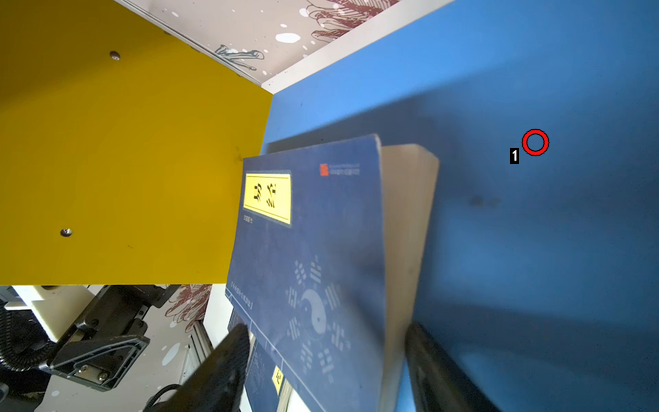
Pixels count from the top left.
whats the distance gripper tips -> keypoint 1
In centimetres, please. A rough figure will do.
10cm
